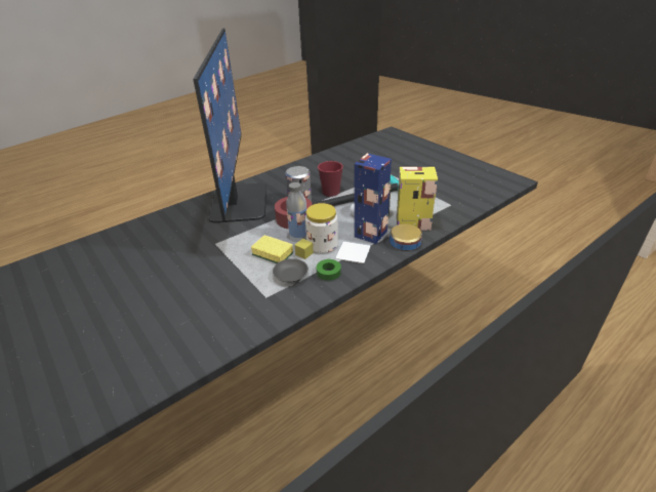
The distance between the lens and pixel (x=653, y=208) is 114 centimetres.
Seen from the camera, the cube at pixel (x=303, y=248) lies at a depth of 112 centimetres.
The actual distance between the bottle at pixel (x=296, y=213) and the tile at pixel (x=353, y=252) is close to 18 centimetres.
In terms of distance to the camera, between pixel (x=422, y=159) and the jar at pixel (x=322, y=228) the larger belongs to pixel (x=422, y=159).
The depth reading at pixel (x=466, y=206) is 133 centimetres.
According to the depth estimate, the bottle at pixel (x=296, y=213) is 114 centimetres from the camera.
